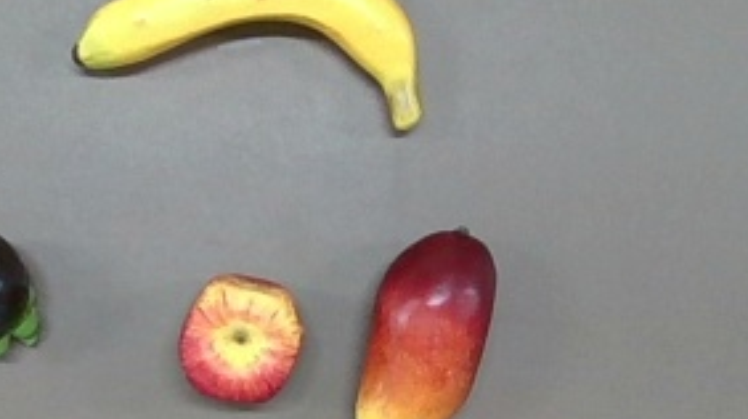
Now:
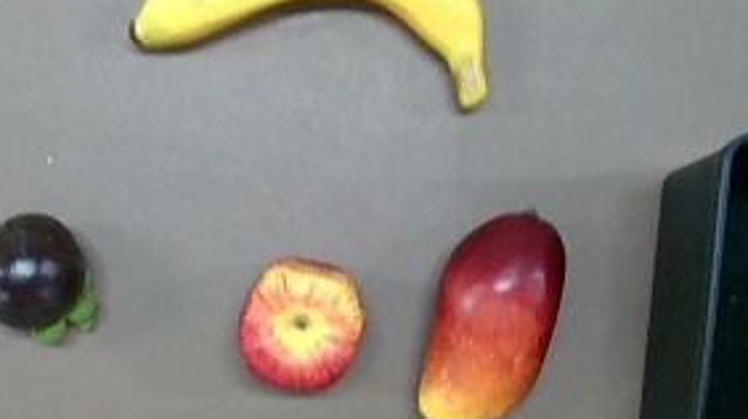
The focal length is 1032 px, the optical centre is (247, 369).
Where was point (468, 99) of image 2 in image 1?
[401, 122]
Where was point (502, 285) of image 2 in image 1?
[435, 300]
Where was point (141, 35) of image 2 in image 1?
[85, 58]
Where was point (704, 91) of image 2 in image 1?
[626, 115]
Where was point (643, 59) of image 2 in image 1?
[568, 84]
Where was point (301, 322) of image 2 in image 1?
[240, 336]
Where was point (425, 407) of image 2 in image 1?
out of view
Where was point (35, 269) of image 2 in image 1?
out of view
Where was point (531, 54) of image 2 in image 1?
[462, 78]
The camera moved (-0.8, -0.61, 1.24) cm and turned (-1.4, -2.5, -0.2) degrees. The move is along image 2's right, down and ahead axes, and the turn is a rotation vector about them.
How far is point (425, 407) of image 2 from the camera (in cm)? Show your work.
Match in image 1: out of view, so can't triangulate
Depth by eye ≈ 55.2 cm
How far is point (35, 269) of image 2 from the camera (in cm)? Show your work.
Match in image 1: out of view, so can't triangulate
Depth by eye ≈ 53.2 cm
